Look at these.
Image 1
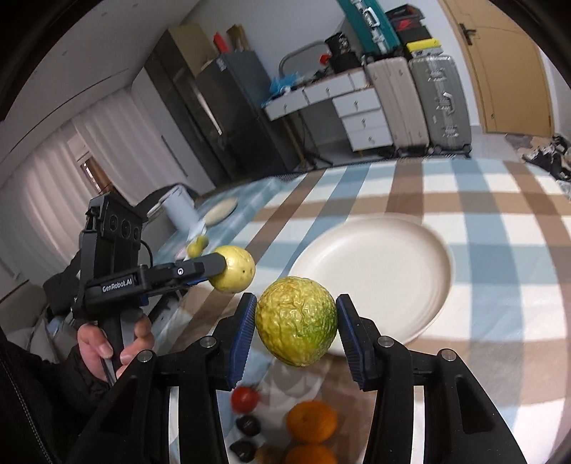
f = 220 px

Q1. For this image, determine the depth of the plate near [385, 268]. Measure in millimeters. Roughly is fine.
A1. 251

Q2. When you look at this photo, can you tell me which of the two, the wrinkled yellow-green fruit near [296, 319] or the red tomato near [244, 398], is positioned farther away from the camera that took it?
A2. red tomato

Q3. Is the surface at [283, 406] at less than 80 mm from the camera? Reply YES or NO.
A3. NO

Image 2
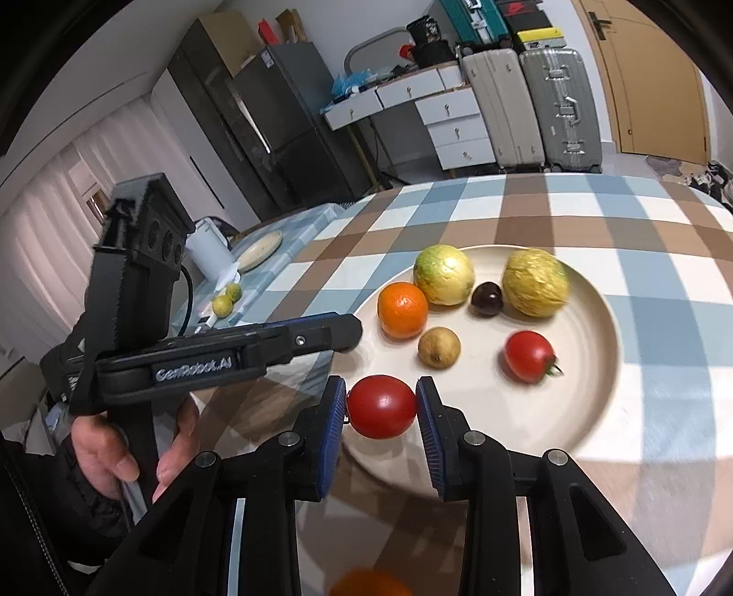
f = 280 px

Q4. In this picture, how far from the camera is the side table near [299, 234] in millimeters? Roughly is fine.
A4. 842

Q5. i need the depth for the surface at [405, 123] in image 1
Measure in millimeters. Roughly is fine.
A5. 1275

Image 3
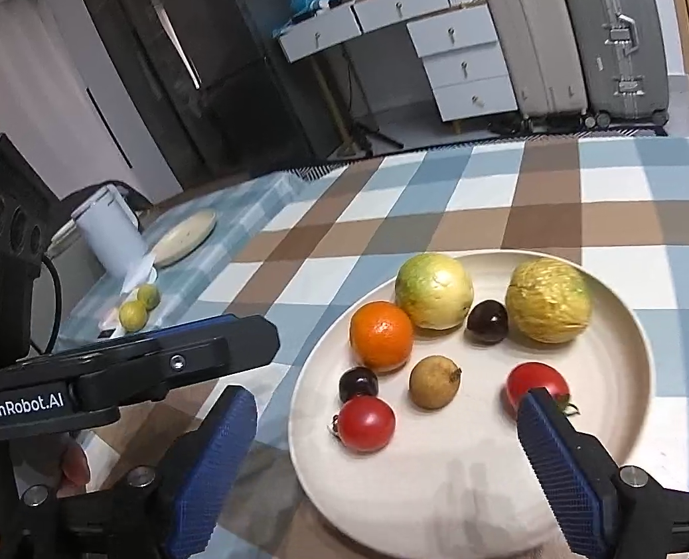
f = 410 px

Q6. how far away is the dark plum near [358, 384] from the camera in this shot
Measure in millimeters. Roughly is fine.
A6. 223

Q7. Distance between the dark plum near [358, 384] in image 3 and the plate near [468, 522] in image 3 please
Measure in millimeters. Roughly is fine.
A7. 97

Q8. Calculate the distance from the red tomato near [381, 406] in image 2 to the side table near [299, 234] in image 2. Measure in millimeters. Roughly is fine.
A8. 826

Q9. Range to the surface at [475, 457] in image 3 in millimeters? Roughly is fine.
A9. 183

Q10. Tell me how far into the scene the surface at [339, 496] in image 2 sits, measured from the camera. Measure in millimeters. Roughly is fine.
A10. 155

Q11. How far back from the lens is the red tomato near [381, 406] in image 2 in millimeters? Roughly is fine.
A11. 116

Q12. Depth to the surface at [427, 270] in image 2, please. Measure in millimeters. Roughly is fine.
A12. 206

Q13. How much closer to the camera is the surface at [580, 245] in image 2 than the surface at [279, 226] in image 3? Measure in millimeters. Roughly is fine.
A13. 302

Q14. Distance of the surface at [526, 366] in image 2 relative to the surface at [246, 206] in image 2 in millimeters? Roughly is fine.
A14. 3218

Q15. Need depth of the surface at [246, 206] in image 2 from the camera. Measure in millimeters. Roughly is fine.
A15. 2675

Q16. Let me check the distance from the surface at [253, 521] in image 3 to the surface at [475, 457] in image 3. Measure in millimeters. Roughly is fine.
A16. 135

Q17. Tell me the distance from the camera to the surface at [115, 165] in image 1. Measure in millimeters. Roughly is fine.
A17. 2224

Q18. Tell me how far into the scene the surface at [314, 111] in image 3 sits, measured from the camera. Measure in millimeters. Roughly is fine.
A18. 2054

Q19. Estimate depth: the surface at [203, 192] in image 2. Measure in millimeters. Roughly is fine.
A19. 2596

